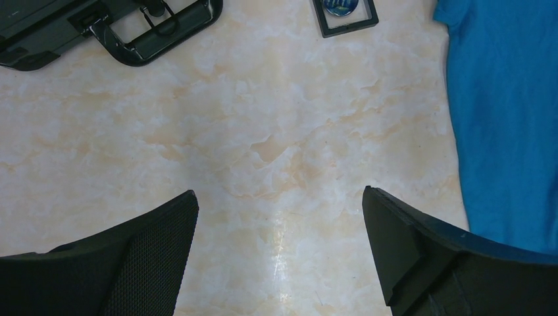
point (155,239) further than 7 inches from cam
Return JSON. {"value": false}
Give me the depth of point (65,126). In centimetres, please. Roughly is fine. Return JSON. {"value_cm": 32}
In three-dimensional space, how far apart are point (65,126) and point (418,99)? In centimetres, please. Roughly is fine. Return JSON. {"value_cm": 42}
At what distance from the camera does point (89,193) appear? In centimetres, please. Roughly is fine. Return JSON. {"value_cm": 32}
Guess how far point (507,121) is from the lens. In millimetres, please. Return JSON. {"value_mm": 356}
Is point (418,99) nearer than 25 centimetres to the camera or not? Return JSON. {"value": false}
